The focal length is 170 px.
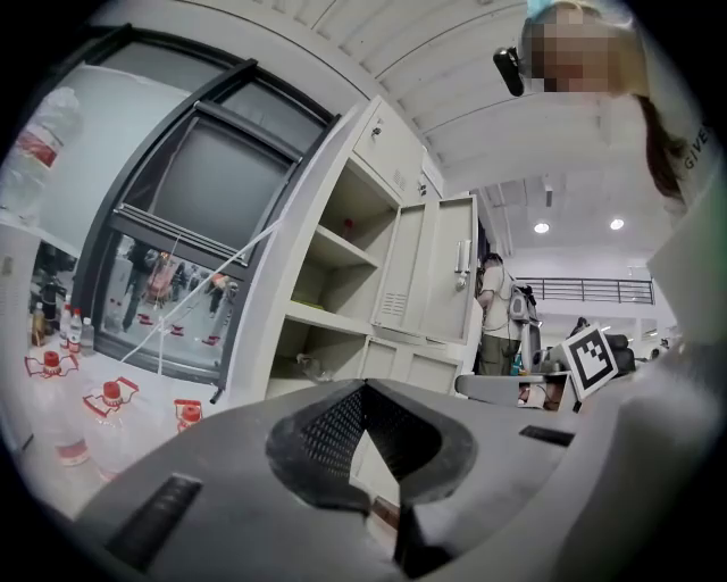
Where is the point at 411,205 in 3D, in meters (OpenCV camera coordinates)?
(0.162, -0.292, 0.538)

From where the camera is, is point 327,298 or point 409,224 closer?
point 409,224

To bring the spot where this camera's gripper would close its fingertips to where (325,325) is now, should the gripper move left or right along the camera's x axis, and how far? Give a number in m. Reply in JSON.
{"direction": "left", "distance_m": 0.100}

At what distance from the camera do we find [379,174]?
496 mm

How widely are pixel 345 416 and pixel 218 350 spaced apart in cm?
115.3

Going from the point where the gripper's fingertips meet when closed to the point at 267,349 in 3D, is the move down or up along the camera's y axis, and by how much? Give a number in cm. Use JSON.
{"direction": "down", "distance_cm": 6.3}

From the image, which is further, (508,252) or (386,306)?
(508,252)

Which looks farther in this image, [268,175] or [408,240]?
[268,175]

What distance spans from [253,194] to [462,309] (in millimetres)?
1264

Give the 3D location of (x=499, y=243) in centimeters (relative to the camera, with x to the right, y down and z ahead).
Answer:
(471.1, -163.2, 496.8)

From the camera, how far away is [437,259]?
1.456 ft

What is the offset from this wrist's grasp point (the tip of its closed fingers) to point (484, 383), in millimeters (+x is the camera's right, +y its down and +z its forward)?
(128, 52, 46)

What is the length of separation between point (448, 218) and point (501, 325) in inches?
47.64

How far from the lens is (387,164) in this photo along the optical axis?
0.520 metres

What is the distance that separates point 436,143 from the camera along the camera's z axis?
146.1 centimetres

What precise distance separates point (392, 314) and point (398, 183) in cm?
46.5

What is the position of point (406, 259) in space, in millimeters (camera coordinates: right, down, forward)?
(125, -92, 501)

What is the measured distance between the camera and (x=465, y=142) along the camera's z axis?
4.321 feet

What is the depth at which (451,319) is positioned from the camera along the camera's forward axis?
37.1 cm

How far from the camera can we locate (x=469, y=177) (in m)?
1.476

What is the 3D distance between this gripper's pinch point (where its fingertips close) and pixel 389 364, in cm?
35.0

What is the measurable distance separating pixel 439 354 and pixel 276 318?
2.562 feet

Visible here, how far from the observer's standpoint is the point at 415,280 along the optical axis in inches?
17.87

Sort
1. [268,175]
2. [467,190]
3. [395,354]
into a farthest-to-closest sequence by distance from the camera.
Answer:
[467,190]
[268,175]
[395,354]

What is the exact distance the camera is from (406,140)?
602mm

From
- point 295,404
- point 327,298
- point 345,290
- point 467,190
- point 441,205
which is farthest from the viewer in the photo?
point 467,190

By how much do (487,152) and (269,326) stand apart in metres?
2.391
